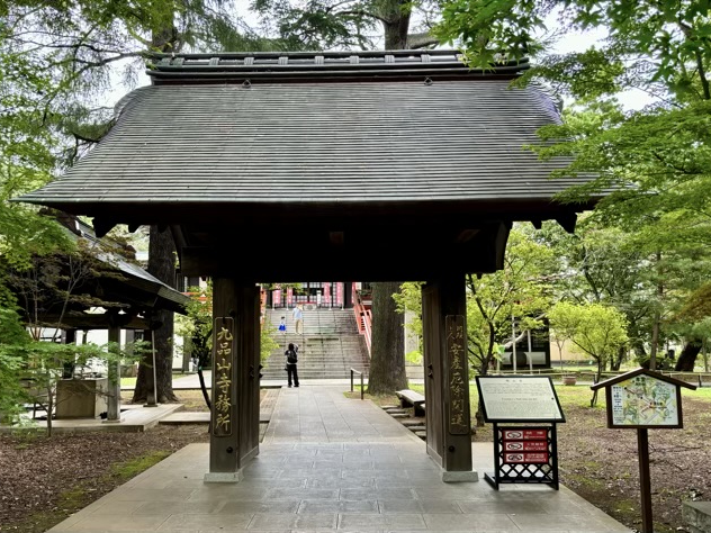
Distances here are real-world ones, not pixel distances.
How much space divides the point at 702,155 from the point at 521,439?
358 cm

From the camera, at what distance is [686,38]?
165 inches

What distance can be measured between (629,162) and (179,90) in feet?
20.8

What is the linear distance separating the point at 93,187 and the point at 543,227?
2109cm

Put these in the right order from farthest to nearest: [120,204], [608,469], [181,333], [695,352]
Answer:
[695,352] > [181,333] > [608,469] > [120,204]

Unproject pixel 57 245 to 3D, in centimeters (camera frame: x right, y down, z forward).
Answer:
(-371, -26, 677)

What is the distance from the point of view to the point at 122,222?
6.08m

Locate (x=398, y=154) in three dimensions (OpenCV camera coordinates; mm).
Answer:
(533, -1383, 6817)

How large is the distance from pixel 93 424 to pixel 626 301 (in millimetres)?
20185

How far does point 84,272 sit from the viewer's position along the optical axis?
10265 millimetres

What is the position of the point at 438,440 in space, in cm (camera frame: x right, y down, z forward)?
(108, 229, 727)

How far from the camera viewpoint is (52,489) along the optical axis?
7073 mm

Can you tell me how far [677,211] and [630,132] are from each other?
251 centimetres

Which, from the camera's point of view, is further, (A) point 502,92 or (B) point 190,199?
(A) point 502,92

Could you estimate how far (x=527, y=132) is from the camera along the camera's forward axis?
24.0 ft

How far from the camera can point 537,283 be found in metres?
12.0

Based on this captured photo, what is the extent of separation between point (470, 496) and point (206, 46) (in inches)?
513

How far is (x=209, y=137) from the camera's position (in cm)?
717

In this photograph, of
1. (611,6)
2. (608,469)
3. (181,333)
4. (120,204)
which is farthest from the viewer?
(181,333)

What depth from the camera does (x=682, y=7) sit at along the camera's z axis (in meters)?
4.13

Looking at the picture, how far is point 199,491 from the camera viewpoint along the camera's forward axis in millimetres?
6317

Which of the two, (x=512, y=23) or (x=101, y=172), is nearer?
(x=512, y=23)

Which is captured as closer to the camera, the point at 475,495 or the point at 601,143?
the point at 601,143
